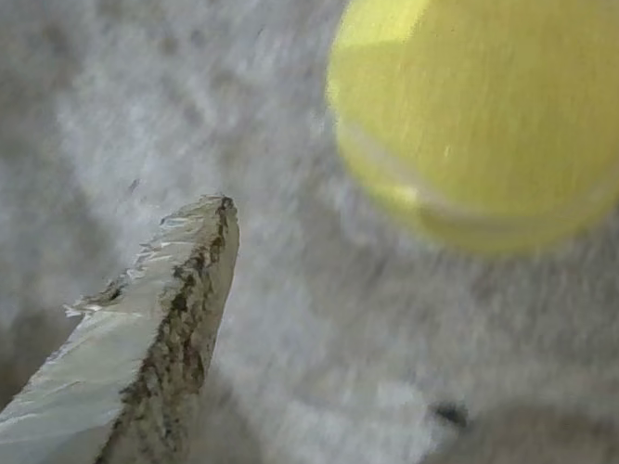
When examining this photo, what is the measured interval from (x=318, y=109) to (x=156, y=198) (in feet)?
0.304

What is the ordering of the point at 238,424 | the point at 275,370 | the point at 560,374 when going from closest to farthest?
the point at 560,374 < the point at 275,370 < the point at 238,424

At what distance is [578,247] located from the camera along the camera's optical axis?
0.504 ft

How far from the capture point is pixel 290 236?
216 mm

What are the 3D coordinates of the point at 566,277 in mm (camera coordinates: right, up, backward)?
(72, -13, -158)

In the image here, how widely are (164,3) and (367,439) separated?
0.174 m

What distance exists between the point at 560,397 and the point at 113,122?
0.640ft

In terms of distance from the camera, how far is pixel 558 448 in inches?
7.07

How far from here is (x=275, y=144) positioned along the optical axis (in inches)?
8.06

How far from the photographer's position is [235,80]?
0.674ft

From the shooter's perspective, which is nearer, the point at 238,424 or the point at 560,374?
the point at 560,374

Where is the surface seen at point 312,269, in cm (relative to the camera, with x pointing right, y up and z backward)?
(0.1, -1.4, -21.5)

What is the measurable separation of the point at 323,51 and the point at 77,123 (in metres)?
0.130

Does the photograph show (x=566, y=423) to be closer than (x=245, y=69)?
Yes

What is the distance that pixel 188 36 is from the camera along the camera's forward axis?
0.210m

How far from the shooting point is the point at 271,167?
0.687ft

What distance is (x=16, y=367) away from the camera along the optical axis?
0.391 metres

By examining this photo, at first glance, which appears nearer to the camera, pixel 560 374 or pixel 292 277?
pixel 560 374

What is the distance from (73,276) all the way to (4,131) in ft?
0.240

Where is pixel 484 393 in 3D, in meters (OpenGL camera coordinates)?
(0.058, -0.054, -0.189)

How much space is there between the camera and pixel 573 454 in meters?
0.177

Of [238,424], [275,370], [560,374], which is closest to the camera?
[560,374]

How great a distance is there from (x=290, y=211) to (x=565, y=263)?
0.096m
